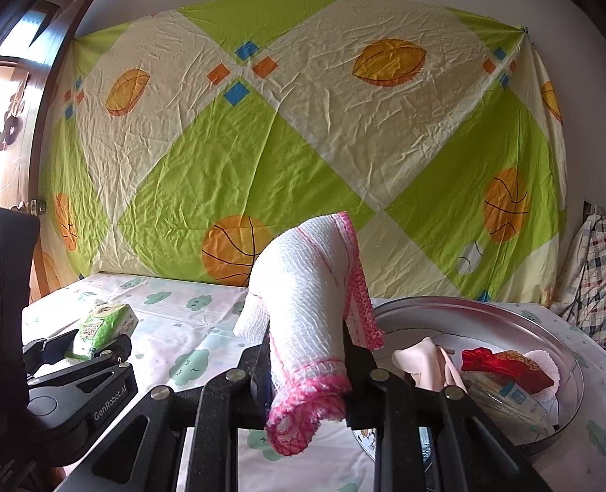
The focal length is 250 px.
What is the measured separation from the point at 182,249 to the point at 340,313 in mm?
446

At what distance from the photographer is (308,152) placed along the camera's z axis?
398 mm

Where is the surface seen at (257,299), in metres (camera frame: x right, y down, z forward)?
(-0.023, 0.027, 0.126)

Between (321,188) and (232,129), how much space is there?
0.190 m

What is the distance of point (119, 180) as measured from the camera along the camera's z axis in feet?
1.417

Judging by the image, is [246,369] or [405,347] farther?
[405,347]

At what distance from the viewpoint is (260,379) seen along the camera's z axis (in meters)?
0.073

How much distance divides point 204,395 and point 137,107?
58.5cm

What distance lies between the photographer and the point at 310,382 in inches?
2.54

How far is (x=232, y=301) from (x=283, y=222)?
0.170 metres

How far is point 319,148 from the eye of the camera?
0.395 metres

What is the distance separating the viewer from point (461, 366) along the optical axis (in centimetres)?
23.9

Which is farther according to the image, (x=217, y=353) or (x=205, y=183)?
(x=205, y=183)

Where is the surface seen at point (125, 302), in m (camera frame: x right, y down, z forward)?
(-0.340, 0.101, 0.382)

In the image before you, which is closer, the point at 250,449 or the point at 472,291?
the point at 250,449

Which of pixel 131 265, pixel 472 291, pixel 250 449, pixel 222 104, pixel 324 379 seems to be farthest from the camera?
pixel 131 265

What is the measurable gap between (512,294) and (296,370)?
61.3 cm

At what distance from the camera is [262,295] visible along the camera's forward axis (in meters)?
0.114

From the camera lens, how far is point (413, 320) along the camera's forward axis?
1.033 ft

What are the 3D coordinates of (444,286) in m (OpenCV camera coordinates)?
(0.289, 0.080, 0.449)

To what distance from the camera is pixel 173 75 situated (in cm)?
37.8

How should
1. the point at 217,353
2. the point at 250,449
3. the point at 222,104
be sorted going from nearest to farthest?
the point at 250,449
the point at 217,353
the point at 222,104

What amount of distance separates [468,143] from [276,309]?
0.486 m
